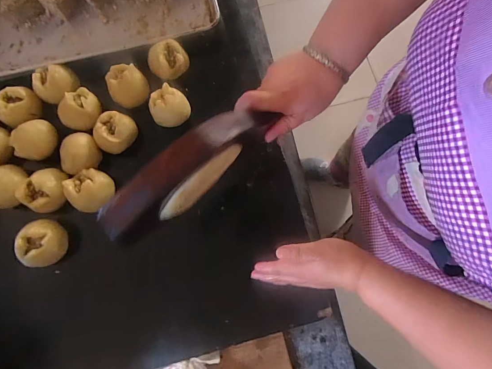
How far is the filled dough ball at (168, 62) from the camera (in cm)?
59.3
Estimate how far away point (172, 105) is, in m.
0.53
